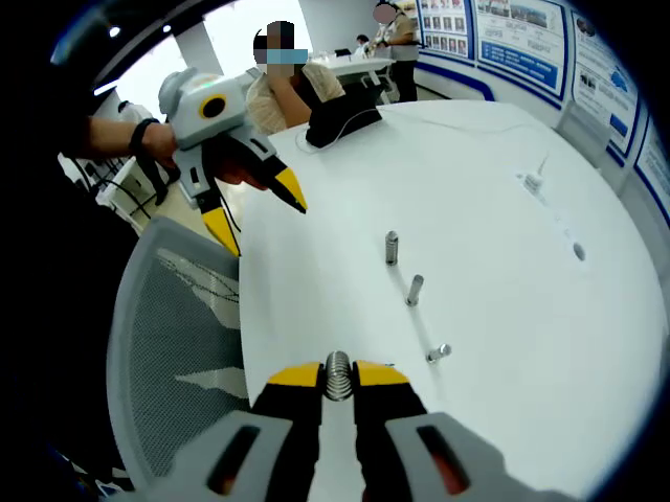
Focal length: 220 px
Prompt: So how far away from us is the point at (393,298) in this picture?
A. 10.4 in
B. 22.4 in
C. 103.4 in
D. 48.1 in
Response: A.

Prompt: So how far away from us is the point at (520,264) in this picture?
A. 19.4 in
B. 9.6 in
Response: B.

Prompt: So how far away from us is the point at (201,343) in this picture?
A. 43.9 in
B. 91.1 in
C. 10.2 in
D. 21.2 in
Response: C.

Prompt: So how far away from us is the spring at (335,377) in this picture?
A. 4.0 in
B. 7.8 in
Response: A.

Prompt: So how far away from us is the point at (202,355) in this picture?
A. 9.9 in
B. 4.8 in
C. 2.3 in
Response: A.

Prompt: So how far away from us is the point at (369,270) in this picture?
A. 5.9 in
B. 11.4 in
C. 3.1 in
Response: B.

